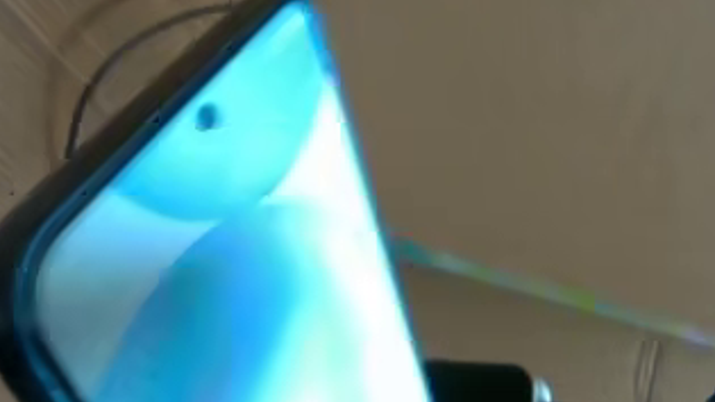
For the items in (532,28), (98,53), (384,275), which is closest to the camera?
(384,275)

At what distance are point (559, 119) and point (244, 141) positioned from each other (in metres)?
0.545

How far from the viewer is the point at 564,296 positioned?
3.363 ft

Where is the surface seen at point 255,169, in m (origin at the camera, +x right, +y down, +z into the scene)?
(-0.014, -0.004, 0.100)

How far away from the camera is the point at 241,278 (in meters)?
0.100

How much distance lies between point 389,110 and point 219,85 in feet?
1.963

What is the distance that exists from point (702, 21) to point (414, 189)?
42.0 centimetres

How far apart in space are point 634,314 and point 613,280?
0.118m

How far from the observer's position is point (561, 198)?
2.455ft

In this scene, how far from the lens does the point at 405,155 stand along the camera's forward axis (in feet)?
2.504

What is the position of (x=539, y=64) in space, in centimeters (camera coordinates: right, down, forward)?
(13.3, -10.1, 55.0)

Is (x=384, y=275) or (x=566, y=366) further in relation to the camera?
(x=566, y=366)

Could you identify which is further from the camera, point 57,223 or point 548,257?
point 548,257

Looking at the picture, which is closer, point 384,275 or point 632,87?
point 384,275

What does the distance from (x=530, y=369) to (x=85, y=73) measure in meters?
0.762

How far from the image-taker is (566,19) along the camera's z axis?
493mm

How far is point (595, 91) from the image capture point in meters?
0.560

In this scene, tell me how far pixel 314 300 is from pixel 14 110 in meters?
0.324

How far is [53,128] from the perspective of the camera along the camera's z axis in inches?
16.29

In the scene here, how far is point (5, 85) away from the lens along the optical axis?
1.211 ft

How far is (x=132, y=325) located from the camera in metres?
0.082

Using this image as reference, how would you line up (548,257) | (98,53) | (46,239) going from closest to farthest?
1. (46,239)
2. (98,53)
3. (548,257)

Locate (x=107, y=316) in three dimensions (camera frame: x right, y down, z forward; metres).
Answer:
(-0.027, 0.012, 0.078)
